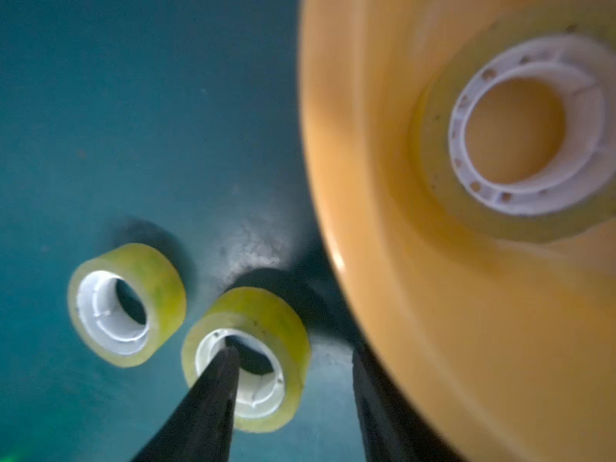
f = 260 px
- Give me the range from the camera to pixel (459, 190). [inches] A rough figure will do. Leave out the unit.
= 3
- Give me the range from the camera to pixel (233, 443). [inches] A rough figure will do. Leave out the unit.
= 5
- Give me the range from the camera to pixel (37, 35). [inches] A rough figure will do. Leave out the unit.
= 4
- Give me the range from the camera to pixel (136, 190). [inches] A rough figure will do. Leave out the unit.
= 4
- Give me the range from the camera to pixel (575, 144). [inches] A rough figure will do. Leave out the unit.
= 3
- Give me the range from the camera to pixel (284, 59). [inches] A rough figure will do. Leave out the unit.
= 3
